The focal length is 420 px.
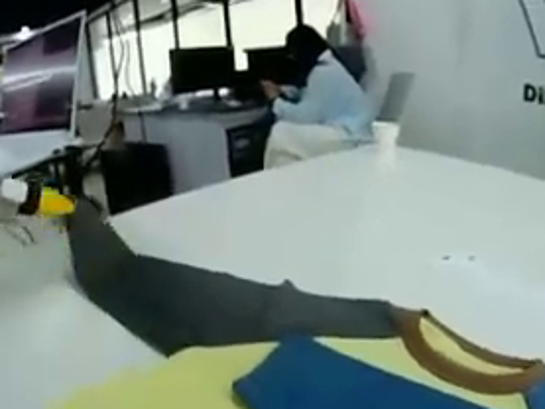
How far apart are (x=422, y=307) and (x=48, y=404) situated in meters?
0.34

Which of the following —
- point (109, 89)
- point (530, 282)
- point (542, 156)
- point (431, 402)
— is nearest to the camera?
point (431, 402)

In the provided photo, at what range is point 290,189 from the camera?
75.7 centimetres

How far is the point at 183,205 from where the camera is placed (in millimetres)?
704

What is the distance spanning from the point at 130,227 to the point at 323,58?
1793 millimetres

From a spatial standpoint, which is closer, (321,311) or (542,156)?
(321,311)

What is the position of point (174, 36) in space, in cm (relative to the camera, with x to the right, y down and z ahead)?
(-122.9, -228.9, 515.8)

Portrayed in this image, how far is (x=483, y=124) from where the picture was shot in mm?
2365

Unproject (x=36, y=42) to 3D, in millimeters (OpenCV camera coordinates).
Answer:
(-473, -364, 729)

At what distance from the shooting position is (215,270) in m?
0.47

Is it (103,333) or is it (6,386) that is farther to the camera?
(103,333)

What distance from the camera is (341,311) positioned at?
37.2 centimetres

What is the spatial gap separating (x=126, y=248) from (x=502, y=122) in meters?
2.48

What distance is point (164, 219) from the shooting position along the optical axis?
0.64 metres

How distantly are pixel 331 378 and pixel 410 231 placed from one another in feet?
1.07

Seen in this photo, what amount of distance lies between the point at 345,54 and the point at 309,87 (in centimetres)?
55.2

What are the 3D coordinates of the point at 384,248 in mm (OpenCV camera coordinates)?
(141, 52, 510)

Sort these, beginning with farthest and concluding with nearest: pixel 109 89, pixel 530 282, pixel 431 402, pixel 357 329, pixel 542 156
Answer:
pixel 109 89 → pixel 542 156 → pixel 530 282 → pixel 357 329 → pixel 431 402

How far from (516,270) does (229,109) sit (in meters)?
2.12

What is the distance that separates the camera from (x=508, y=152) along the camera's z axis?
230.8cm

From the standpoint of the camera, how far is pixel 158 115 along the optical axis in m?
2.62

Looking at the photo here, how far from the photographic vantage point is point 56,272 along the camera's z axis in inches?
18.98
